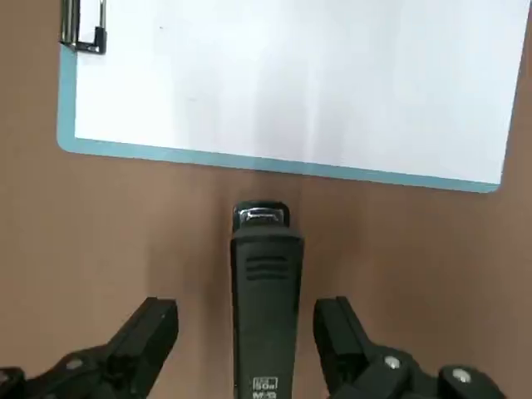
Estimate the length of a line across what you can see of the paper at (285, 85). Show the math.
Real size ≈ 31.2 cm
Edge pixels: (59, 75), (514, 96)
Size in pixels = √((514 − 59)² + (96 − 75)²) = 455 px
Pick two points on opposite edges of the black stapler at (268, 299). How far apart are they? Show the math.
Real size ≈ 3.1 cm
Edge pixels: (232, 299), (298, 299)
Size in pixels = 298 − 232 = 66 px
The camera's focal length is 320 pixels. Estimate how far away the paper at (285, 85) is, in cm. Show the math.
Depth = focal length × real size / size in pixels = 320 × 31.2 / 455 = 21.9 cm
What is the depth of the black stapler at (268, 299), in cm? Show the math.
Depth = focal length × real size / size in pixels = 320 × 3.1 / 66 = 15.0 cm
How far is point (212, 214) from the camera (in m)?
0.223
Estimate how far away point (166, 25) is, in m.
0.206
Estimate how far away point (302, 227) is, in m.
0.228
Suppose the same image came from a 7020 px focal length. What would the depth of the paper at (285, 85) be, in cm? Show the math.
Depth = focal length × real size / size in pixels = 7020 × 31.2 / 455 = 481.4 cm
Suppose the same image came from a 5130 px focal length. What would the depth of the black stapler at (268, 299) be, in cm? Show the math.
Depth = focal length × real size / size in pixels = 5130 × 3.1 / 66 = 241.0 cm
